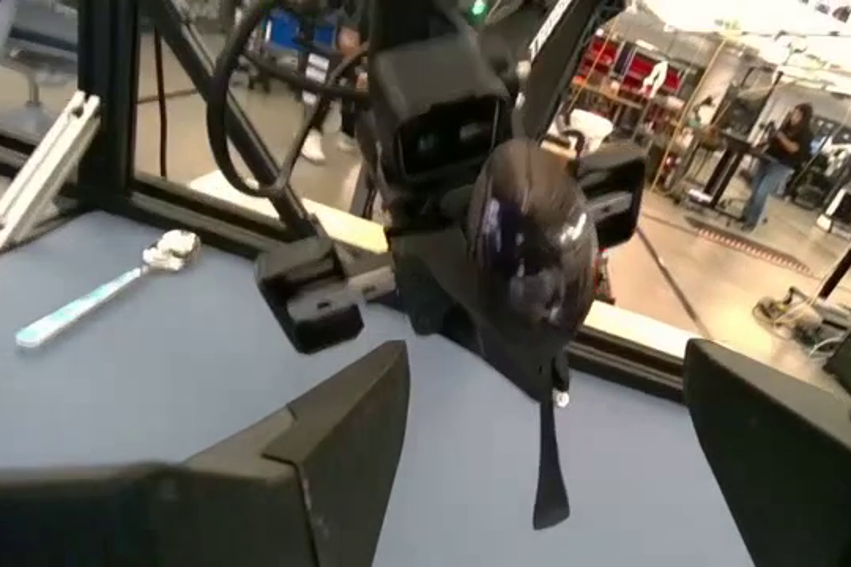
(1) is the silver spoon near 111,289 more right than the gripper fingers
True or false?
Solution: False.
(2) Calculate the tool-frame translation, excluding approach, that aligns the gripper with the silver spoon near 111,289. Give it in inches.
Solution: 12.0 to the left / 3.4 down
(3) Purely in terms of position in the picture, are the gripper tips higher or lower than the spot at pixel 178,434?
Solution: Higher.
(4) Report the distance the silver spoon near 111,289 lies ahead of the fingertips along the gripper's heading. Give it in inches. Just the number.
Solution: 10.6
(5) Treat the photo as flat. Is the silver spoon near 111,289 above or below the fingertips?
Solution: Above.
